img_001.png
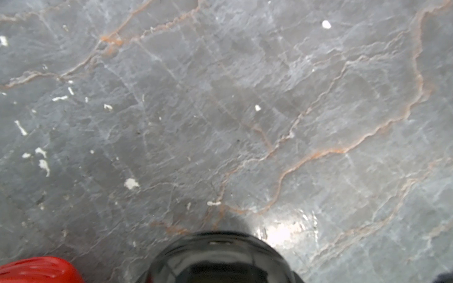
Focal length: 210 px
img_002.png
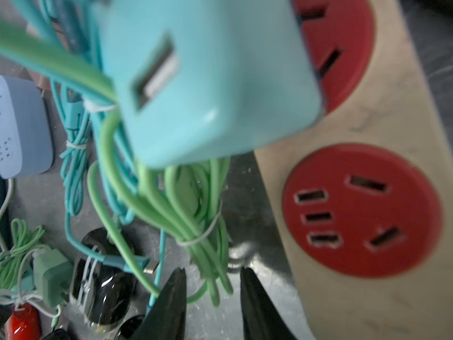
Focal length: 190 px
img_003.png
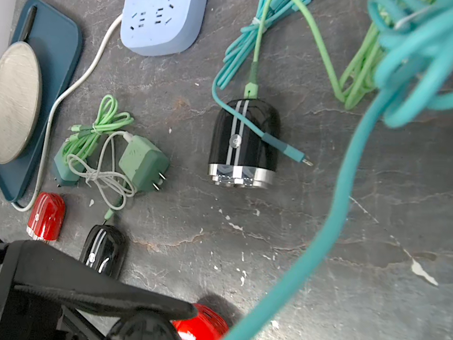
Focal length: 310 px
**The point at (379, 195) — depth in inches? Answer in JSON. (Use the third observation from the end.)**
{"answer_in": 4.5}

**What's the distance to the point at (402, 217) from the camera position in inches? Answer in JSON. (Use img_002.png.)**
{"answer_in": 2.0}

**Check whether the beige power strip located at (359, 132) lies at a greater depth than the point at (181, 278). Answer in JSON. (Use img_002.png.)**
{"answer": false}

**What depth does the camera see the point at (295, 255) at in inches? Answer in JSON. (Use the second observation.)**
{"answer_in": 2.6}

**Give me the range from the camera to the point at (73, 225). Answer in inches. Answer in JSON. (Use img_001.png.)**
{"answer_in": 3.6}

